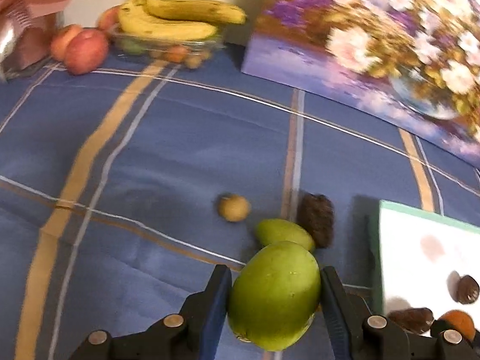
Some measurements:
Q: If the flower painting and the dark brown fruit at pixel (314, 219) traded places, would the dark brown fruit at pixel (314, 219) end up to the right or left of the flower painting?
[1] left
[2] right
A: [2] right
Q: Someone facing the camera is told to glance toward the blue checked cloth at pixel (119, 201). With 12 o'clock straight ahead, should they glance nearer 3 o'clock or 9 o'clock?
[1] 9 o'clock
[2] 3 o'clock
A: [2] 3 o'clock
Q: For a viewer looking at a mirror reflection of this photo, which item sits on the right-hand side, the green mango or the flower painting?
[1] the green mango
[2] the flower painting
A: [1] the green mango
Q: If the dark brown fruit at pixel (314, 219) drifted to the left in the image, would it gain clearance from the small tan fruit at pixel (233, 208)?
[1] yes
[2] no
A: [2] no
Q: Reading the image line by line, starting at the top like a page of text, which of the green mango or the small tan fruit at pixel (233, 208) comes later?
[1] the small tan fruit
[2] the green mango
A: [2] the green mango
